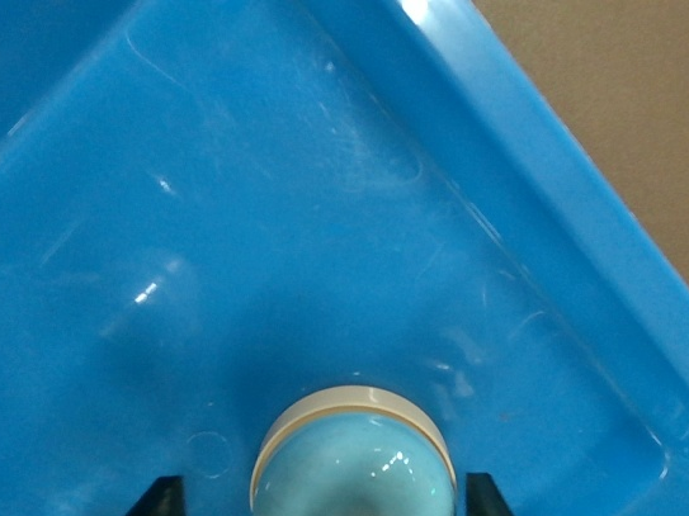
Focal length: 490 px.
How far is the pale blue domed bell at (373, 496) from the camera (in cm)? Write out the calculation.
Physical size ~ 5.9 cm
Endpoints: (249, 496), (456, 496)
Apparent size = 456 - 249 = 207 px
Depth = focal length * physical size / apparent size = 490 * 5.9 / 207 = 14.0 cm
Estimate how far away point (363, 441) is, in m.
0.13
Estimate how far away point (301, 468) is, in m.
0.13
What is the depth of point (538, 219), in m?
0.12
